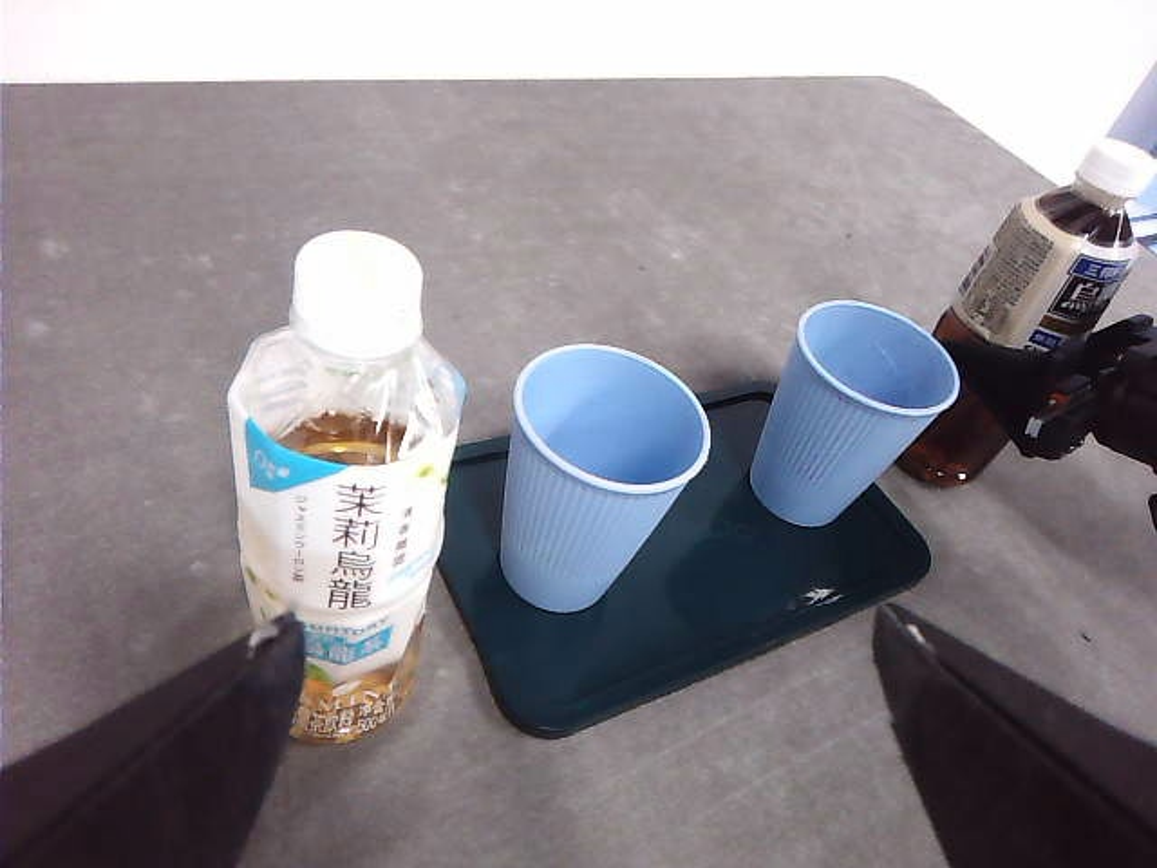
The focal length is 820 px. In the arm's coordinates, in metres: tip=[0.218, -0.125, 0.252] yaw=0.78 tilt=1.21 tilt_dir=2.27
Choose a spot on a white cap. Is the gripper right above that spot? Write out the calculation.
White cap: pixel (358, 292)
Going straight down, the gripper lands: below the image
Error right in the image ≈ -0.056 m
Error up in the image ≈ 0.099 m
Image right, in the arm's axes = (cos(yaw), sin(yaw)) = (cos(0.78), sin(0.78)) = (0.711, 0.703)
Image up, in the arm's axes = (-sin(yaw), cos(yaw)) = (-0.703, 0.711)
Move = error right × image right + error up × image up = -0.056 × (0.711, 0.703) + 0.099 × (-0.703, 0.711) = (-0.109, 0.031) m
Target = tip + move = (0.218, -0.125) + (-0.109, 0.031) = (0.109, -0.094) m
Length of the move = √((-0.109)² + 0.031²) = 0.113 m
Lined up (within 0.02 m)? 0.113 ≥ 0.02, so no
